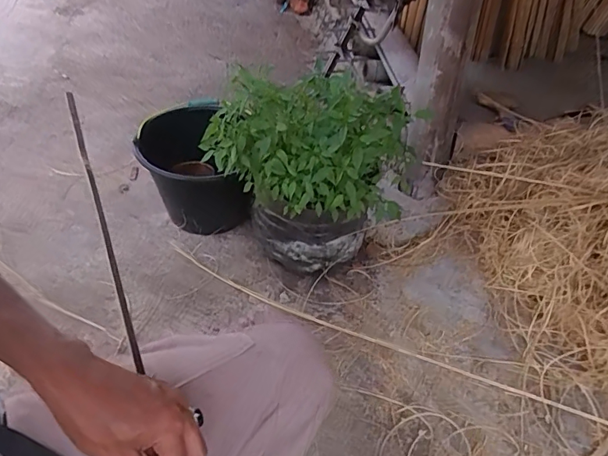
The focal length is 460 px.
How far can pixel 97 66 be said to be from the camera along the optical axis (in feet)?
5.14

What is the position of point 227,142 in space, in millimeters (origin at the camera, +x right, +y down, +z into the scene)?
(-126, -141, 757)

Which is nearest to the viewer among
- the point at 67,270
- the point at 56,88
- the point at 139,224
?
the point at 67,270

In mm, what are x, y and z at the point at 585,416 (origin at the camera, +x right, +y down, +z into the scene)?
(435, 291, 708)

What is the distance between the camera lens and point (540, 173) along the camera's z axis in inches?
35.17

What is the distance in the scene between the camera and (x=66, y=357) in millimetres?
351

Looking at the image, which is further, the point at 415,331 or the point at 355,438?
the point at 415,331

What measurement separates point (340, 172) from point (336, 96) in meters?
0.14

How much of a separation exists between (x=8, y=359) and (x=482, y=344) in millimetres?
728

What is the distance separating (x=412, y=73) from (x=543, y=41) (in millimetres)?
805

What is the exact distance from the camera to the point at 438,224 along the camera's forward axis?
98.8cm

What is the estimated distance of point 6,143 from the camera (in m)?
1.24

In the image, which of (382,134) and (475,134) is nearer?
(382,134)

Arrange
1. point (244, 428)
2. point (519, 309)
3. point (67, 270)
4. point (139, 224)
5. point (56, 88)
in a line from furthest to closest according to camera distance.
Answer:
point (56, 88) → point (139, 224) → point (67, 270) → point (519, 309) → point (244, 428)

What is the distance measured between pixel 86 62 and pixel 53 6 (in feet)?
1.87

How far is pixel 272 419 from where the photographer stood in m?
0.48

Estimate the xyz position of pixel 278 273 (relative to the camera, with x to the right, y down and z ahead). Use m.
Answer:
(-0.054, 0.097, 0.971)

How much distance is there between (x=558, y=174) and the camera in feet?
2.88

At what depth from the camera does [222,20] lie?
6.301 feet

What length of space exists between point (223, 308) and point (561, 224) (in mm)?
665

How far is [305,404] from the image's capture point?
0.49 metres

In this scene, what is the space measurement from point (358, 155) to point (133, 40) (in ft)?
4.67

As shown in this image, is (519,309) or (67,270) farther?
(67,270)
